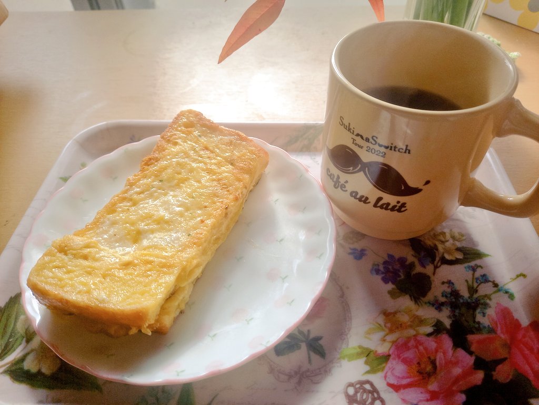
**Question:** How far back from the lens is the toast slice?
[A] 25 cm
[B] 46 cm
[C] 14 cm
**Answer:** A

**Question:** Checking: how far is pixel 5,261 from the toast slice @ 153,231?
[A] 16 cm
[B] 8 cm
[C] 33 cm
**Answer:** B

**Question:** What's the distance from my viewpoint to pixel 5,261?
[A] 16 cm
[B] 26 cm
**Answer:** B

